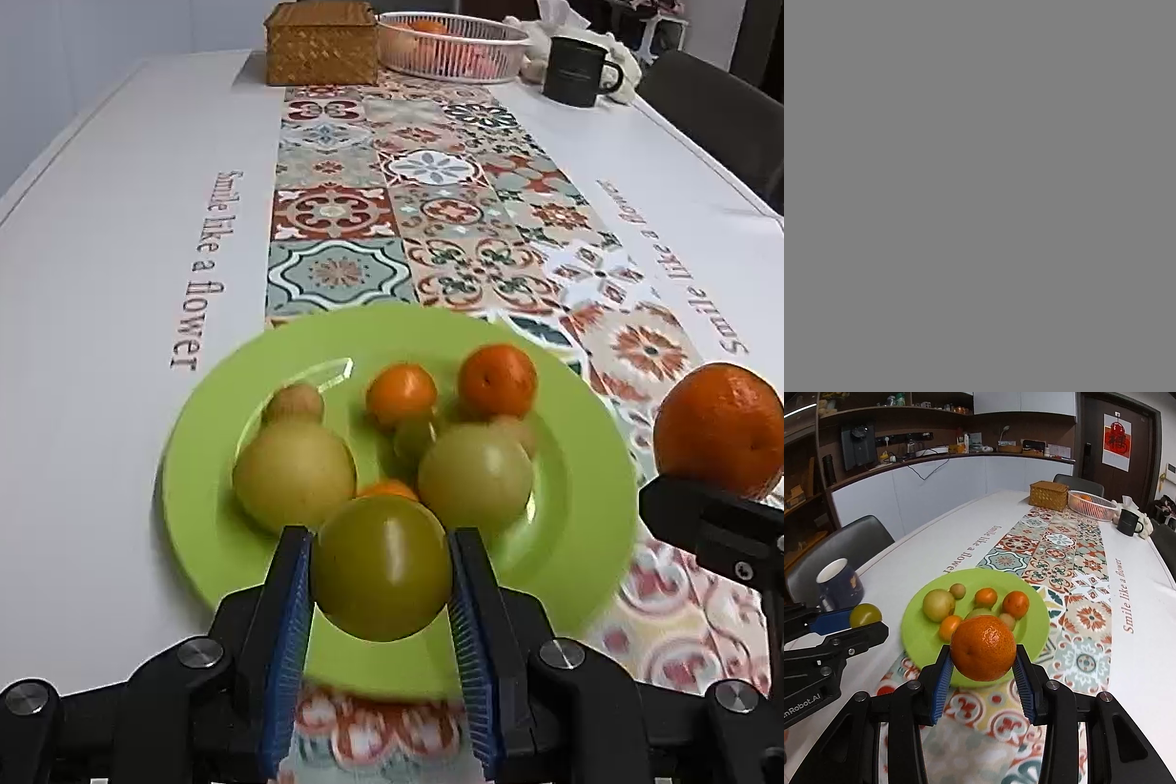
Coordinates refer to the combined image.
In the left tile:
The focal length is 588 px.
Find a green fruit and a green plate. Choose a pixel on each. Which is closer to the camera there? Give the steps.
Green fruit: at (380, 579), depth ≈ 10.2 cm
Green plate: at (588, 511), depth ≈ 25.3 cm
Compare the depths: 10.2 < 25.3
Closer to the camera: green fruit
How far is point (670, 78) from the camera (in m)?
0.792
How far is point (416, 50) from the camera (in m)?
0.763
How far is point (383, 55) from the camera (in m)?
0.816
